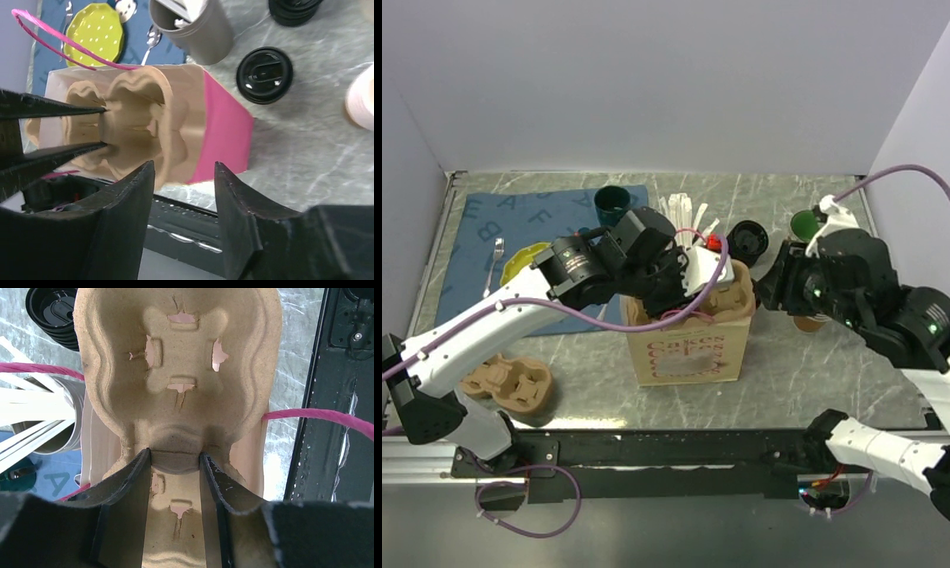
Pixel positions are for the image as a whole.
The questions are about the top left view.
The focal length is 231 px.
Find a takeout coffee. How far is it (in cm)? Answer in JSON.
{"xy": [265, 74], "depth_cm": 34.8}
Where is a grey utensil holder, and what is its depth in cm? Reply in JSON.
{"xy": [193, 29], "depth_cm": 35.3}
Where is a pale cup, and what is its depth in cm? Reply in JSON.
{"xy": [362, 96], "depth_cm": 25.3}
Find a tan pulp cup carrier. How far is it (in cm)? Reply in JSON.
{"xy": [140, 122], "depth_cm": 24.4}
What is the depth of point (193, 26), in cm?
34.9
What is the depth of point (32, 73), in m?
0.702
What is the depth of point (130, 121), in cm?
23.9
